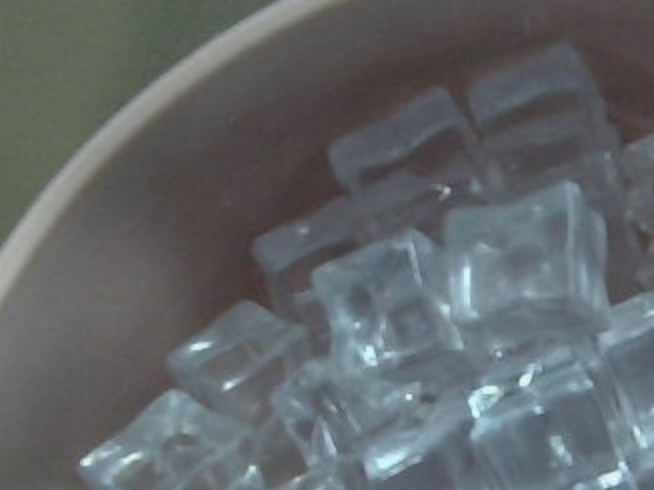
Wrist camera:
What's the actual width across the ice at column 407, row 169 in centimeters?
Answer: 2.4
